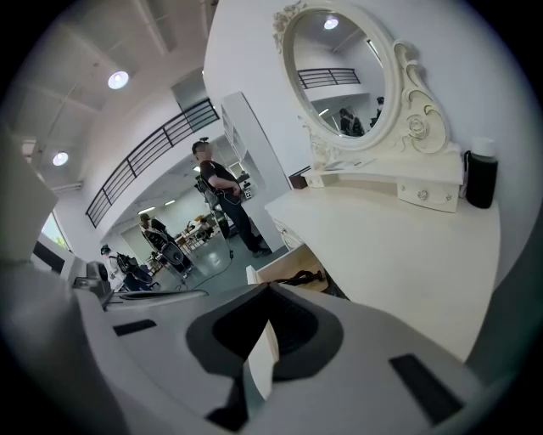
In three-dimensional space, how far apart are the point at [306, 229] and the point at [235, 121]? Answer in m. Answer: approximately 1.338 metres
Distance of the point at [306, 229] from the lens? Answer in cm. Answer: approximately 40.7 centimetres
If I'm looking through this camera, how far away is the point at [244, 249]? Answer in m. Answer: approximately 2.072 metres
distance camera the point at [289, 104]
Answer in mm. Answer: approximately 627 millimetres
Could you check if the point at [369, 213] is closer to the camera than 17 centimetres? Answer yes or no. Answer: no
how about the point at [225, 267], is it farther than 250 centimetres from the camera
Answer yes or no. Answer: no
